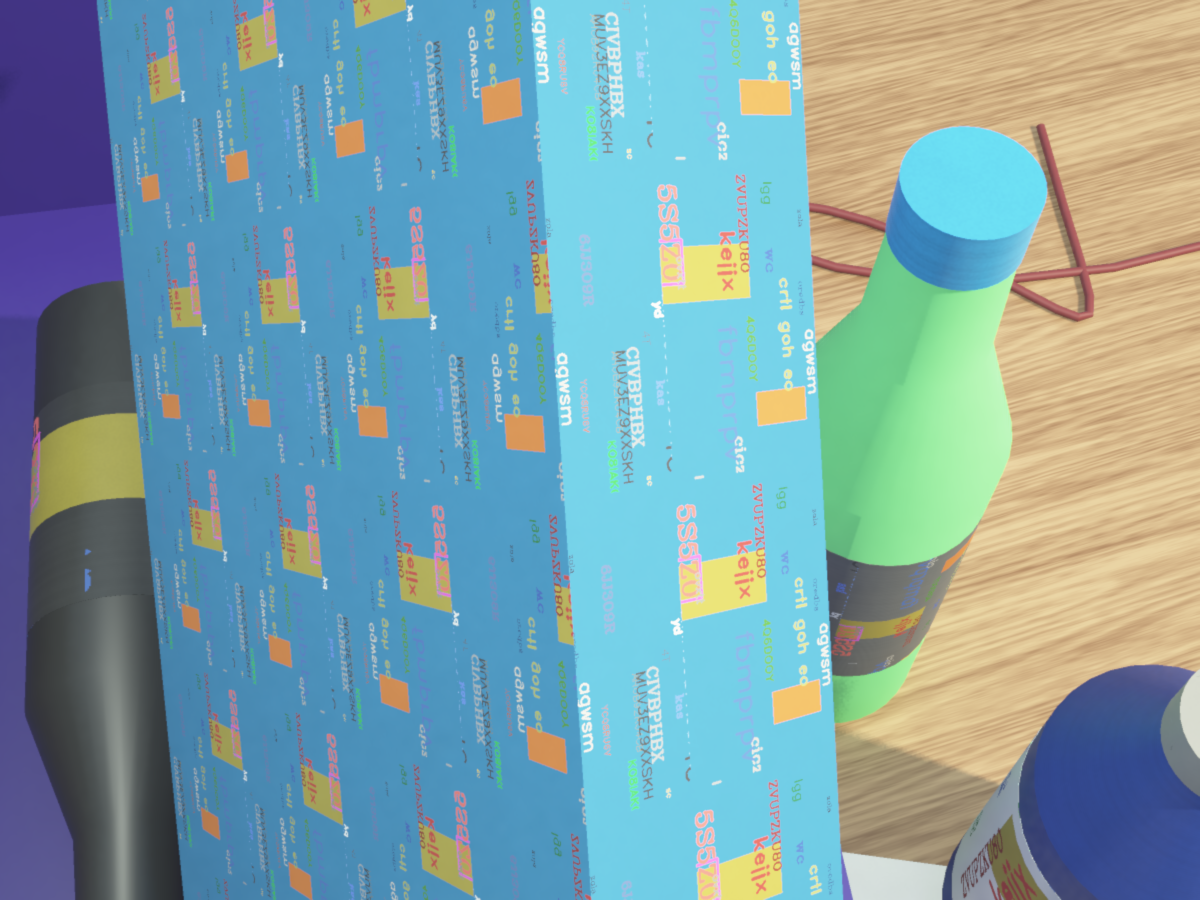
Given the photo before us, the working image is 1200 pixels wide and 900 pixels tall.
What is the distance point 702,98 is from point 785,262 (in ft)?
0.108

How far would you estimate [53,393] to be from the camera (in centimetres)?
49.4

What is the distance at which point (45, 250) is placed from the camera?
0.590m

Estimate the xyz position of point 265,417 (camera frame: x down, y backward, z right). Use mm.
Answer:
(-7, -340, -73)

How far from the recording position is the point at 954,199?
1.032 ft

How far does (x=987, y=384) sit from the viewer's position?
364 mm

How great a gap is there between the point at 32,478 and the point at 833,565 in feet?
0.839

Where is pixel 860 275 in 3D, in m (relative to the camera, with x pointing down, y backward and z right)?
(-0.066, -0.591, 0.099)

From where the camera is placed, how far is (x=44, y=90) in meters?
0.547

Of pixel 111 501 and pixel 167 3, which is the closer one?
pixel 167 3

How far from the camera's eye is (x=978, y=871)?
1.403 feet

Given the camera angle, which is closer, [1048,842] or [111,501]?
[1048,842]

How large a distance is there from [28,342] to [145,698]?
18.7 cm

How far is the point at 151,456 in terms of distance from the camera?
0.402 meters

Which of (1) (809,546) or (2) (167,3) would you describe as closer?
(1) (809,546)

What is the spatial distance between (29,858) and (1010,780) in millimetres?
291

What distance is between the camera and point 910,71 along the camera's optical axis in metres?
0.646
